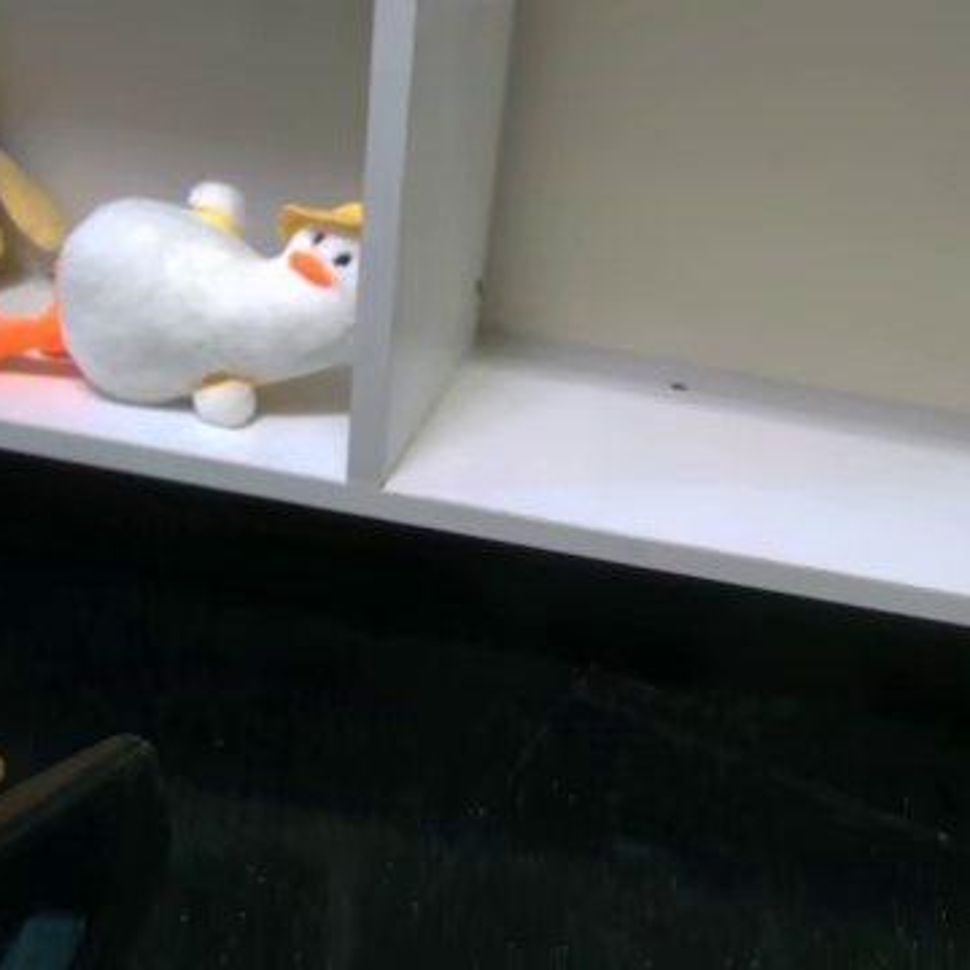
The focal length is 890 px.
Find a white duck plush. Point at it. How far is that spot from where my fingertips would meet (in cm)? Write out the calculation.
Where the fingertips would meet: pixel (588, 764), depth ≈ 9.9 cm
White duck plush: pixel (198, 321), depth ≈ 31.5 cm
Forward = object depth - fingertip depth = 31.5 - 9.9 = 21.6 cm
Right of the fingertips ≈ -13.9 cm
Down from the fingertips ≈ -9.2 cm
Total distance = √(forward² + right² + down²) = √(21.6² + (-13.9)² + (-9.2)²) = 27.3 cm
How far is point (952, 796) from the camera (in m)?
0.349
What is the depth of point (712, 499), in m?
0.350
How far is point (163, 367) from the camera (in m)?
0.326
